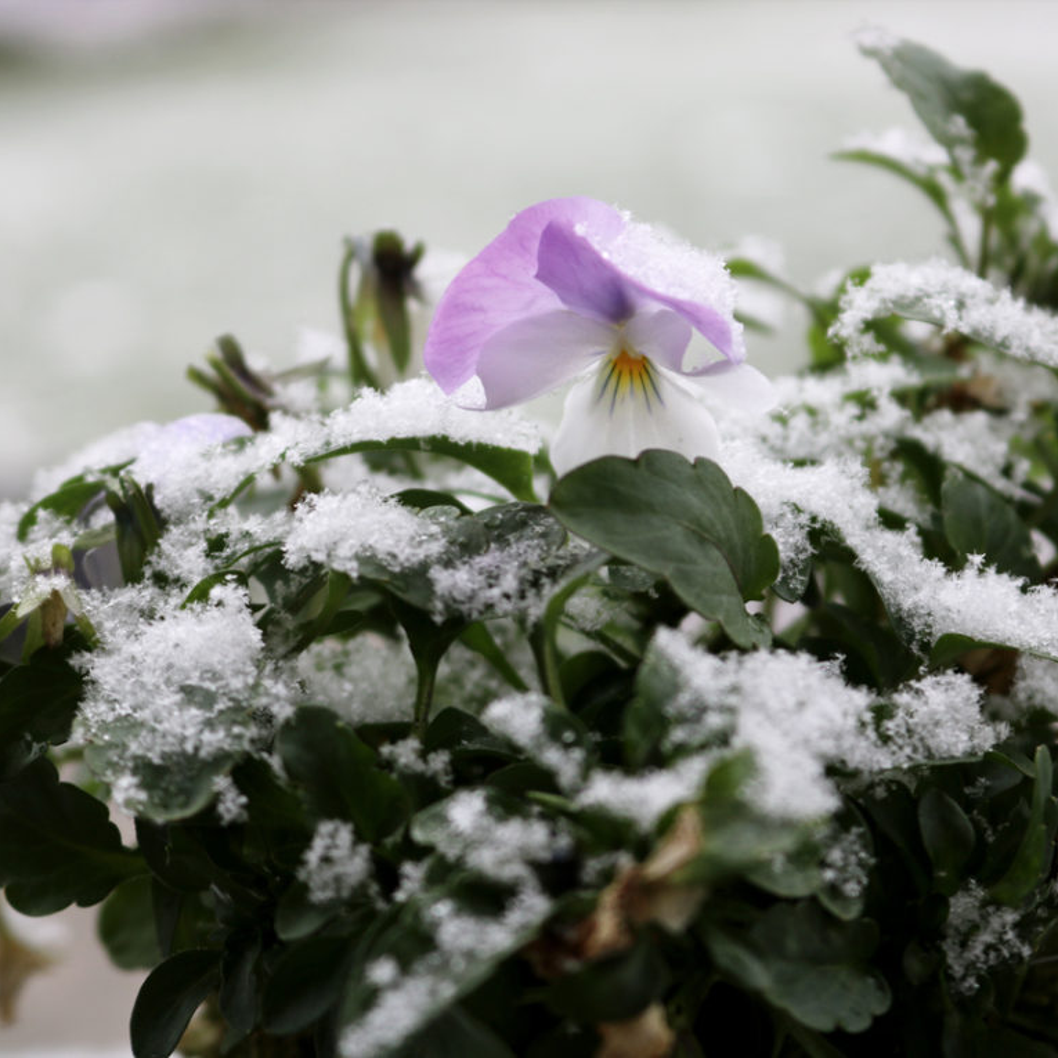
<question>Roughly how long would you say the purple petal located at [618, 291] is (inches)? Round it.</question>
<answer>About 1 in.</answer>
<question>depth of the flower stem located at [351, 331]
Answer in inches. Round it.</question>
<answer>Roughly 13 in from the viewpoint.</answer>
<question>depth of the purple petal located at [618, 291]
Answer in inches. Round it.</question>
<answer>Approximately 10 in.</answer>
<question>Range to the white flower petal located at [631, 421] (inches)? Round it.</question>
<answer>The white flower petal located at [631, 421] sits about 10 in away.</answer>
